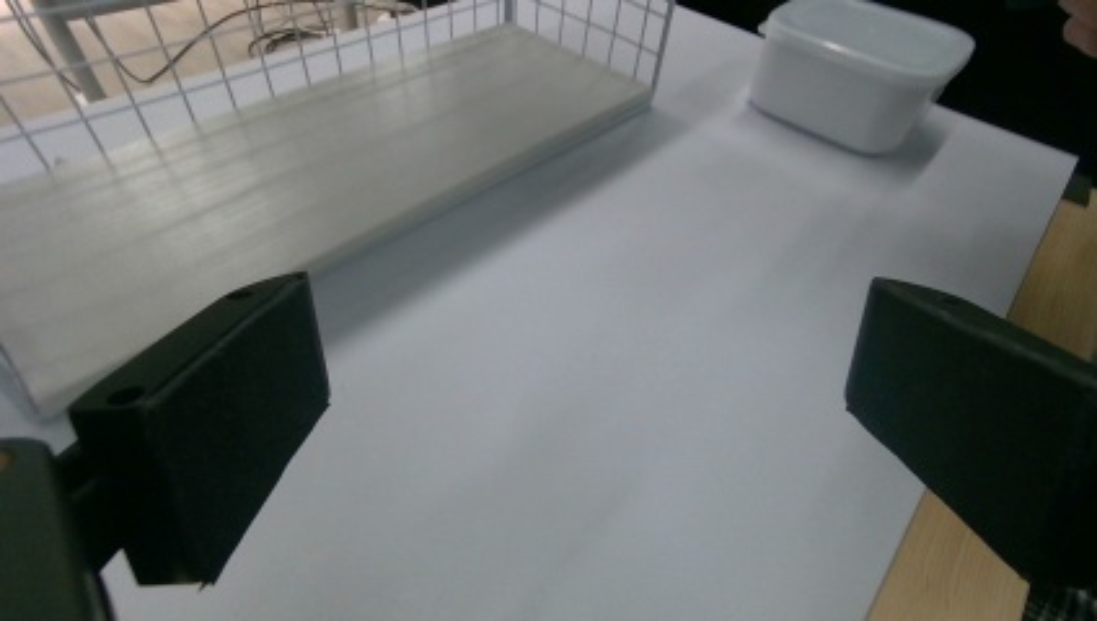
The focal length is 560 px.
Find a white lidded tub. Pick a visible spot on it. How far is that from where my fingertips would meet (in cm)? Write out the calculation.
Where the fingertips would meet: pixel (573, 286), depth ≈ 10.8 cm
White lidded tub: pixel (860, 65), depth ≈ 35.8 cm
Ahead = object depth − fingertip depth = 35.8 − 10.8 = 25.0 cm
Right of the fingertips ≈ 19.6 cm
Down from the fingertips ≈ -15.3 cm
Distance = √(ahead² + right² + down²) = √(25.0² + 19.6² + (-15.3)²) = 35.3 cm
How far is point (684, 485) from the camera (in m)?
0.217
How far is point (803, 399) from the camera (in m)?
0.250
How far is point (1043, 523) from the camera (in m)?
0.064
